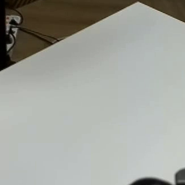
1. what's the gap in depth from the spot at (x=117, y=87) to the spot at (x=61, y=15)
around 1.68 metres
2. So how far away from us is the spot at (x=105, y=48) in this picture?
around 0.70 metres
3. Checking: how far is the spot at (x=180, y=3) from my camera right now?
around 2.62 metres
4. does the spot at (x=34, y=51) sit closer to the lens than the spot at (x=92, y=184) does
no
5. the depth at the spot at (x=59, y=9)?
around 2.34 metres
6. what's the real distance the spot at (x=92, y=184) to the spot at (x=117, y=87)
around 0.19 metres
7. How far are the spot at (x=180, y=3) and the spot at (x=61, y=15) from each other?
around 0.81 metres
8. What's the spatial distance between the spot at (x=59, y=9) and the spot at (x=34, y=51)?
around 0.44 metres
